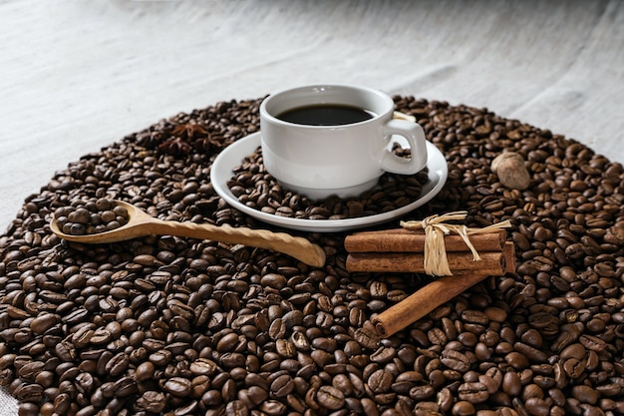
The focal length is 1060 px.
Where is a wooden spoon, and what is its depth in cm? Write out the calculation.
Pixel: (201, 232)
Endpoints: (52, 220), (321, 248)
Span in pixels = √((321 − 52)² + (248 − 220)²) = 270 px
Physical span ≈ 15.7 cm
Distance = focal length × physical span / span in pixels = 1060 × 15.7 / 270 = 61.6 cm
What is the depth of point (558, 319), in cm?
56.8
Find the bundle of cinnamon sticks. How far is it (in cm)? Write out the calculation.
Pixel: (413, 260)
Endpoints: (349, 270), (514, 258)
Span in pixels = √((514 − 349)² + (270 − 258)²) = 165 px
Physical span ≈ 9.1 cm
Distance = focal length × physical span / span in pixels = 1060 × 9.1 / 165 = 58.5 cm
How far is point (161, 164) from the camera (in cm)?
72.6
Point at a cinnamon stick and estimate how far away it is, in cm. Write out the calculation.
Pixel: (419, 240)
Endpoints: (345, 240), (504, 240)
Span in pixels = 504 − 345 = 159 px
Physical span ≈ 8.9 cm
Distance = focal length × physical span / span in pixels = 1060 × 8.9 / 159 = 59.3 cm
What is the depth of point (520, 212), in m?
0.651
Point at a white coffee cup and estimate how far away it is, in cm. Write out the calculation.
Pixel: (338, 143)
Endpoints: (262, 137), (426, 147)
Span in pixels = √((426 − 262)² + (147 − 137)²) = 164 px
Physical span ≈ 9.9 cm
Distance = focal length × physical span / span in pixels = 1060 × 9.9 / 164 = 64.0 cm
